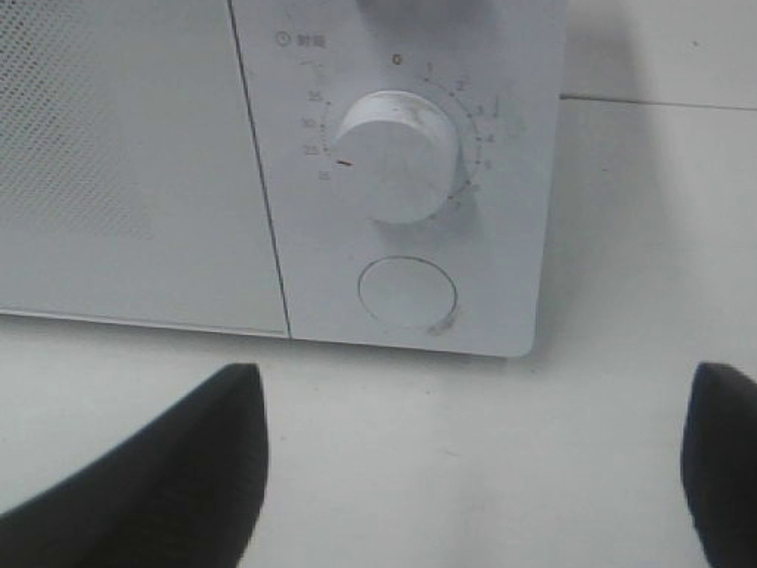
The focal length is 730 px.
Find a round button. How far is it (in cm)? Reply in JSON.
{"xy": [408, 294], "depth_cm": 26.3}
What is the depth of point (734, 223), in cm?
39.0
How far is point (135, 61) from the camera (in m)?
0.22
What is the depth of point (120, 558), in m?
0.07
